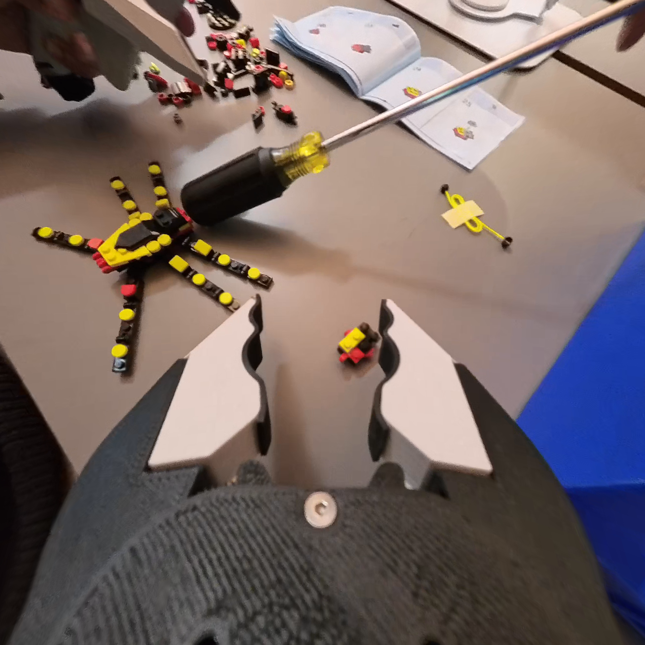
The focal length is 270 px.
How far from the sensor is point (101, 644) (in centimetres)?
3.6

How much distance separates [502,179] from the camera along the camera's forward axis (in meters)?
0.24

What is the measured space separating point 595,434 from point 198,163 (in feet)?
1.00

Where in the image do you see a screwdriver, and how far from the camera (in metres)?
(251, 181), 0.172 metres

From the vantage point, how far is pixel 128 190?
215 millimetres

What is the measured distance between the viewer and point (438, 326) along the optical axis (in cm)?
19.0

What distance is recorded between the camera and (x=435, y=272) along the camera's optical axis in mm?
205

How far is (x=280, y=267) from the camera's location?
0.657 feet

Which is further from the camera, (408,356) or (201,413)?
(408,356)

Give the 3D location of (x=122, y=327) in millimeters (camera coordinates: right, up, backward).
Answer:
(-127, -3, -171)

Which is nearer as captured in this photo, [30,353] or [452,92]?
[452,92]

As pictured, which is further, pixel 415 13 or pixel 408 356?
pixel 415 13

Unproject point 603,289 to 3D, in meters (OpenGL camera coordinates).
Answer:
(0.214, 0.025, -0.206)

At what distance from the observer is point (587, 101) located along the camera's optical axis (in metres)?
0.29

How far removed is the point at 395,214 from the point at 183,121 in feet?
0.69

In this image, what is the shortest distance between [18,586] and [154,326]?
147 millimetres

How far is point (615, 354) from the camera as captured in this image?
0.13 meters

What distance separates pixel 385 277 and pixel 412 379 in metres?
0.13
